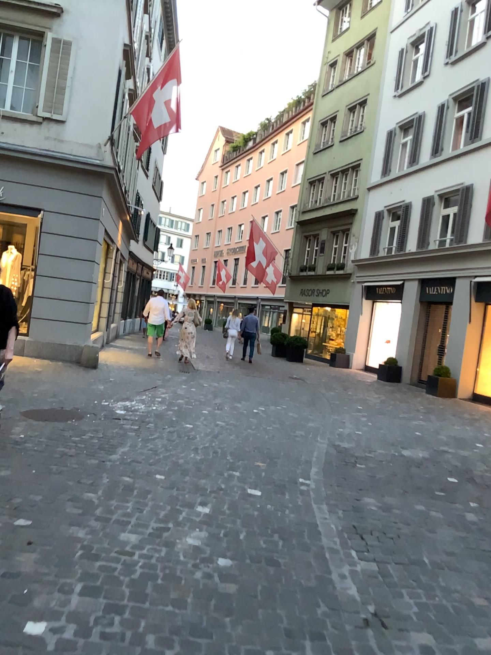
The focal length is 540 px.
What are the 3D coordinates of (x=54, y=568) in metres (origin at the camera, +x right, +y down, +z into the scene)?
(-0.91, 1.18, 2.58)

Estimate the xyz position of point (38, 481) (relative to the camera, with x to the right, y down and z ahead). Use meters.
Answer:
(-1.42, 1.11, 3.74)

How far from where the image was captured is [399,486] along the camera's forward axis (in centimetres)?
500

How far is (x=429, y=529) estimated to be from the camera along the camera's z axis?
3967mm

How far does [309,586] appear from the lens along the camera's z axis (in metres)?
2.86

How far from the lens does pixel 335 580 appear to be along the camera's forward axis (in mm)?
2965

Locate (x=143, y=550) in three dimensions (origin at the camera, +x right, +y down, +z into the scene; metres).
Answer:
(-0.55, 1.24, 2.93)

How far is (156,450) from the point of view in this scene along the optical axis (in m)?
4.98

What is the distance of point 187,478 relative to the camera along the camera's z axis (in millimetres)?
4316

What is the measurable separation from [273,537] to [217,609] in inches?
39.2

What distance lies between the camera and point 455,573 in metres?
3.27

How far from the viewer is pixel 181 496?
12.7 ft

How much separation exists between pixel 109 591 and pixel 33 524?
0.80 meters

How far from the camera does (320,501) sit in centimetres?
430
